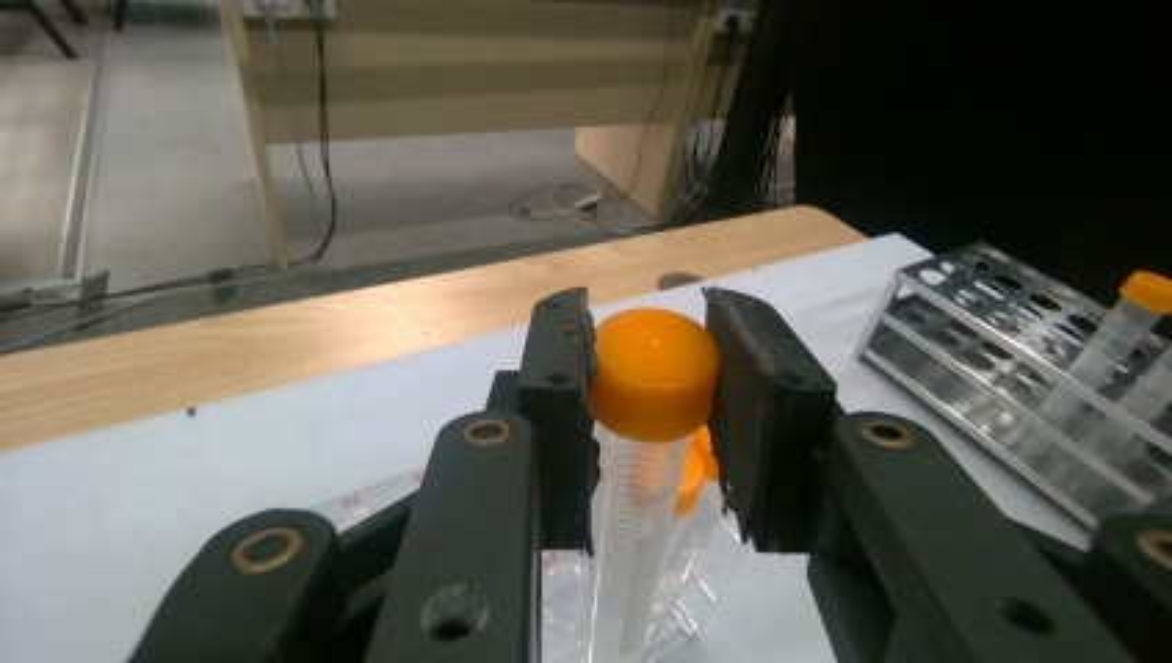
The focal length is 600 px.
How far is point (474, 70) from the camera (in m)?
1.43
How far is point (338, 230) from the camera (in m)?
1.73
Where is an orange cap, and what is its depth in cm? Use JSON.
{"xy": [653, 349], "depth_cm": 9.5}
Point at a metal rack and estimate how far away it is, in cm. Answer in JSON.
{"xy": [982, 327], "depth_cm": 33.8}
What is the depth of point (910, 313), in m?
0.39
